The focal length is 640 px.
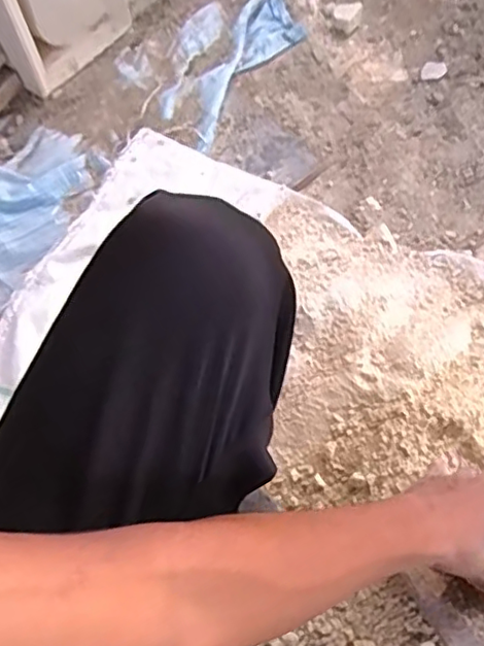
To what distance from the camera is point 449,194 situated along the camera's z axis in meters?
0.91

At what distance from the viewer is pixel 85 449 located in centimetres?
32.6

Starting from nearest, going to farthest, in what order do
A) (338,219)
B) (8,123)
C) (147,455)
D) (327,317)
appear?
(147,455)
(327,317)
(338,219)
(8,123)

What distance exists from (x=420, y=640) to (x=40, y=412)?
1.483 feet

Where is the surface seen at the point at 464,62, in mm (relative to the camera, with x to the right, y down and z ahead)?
(351, -399, 1046)

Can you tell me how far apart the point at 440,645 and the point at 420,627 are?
2.6 centimetres

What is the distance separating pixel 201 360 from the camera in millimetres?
328

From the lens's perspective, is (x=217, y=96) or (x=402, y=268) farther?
(x=217, y=96)

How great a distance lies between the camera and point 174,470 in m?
0.34

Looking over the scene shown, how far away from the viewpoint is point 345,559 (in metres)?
0.38

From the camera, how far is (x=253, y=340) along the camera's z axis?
0.34 meters

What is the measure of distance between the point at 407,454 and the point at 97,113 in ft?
2.33

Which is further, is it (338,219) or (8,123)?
(8,123)

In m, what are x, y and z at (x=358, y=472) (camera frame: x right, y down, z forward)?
(0.117, 0.152, 0.619)

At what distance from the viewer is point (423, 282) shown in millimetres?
772

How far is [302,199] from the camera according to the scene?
920 millimetres

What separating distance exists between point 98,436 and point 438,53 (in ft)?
3.14

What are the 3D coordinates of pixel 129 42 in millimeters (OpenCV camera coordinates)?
(-181, -445, 1101)

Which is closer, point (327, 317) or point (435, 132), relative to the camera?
point (327, 317)

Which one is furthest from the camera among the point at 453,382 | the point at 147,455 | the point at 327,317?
the point at 327,317

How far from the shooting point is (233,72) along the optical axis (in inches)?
41.97

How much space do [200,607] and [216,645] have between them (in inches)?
1.14

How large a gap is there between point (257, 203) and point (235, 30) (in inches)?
14.69
